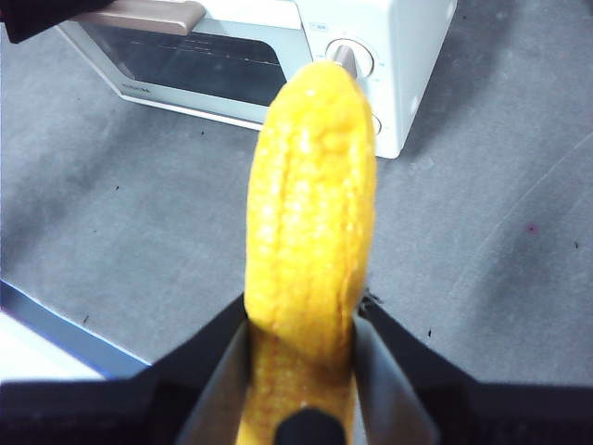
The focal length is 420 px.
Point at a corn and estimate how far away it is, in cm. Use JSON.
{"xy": [311, 183], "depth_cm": 10.2}
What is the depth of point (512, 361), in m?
0.340
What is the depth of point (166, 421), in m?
0.063
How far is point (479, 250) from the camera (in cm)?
38.2
